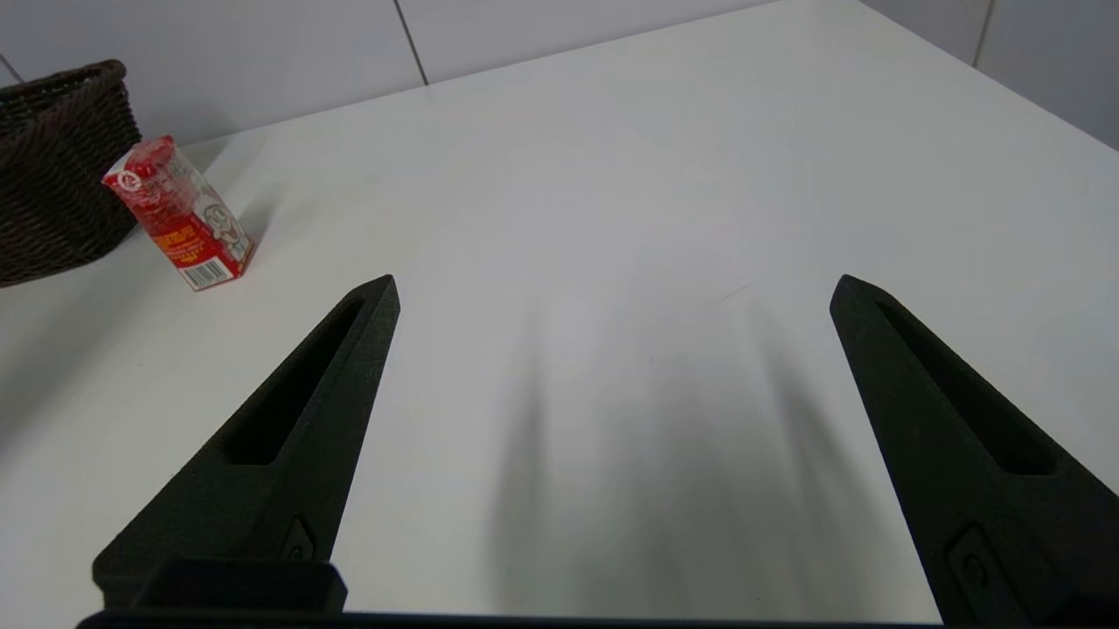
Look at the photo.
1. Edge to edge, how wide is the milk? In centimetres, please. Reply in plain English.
Around 4.8 cm, I'd say.
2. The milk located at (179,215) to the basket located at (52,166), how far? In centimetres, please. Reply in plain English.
Estimated: 12.9 cm.
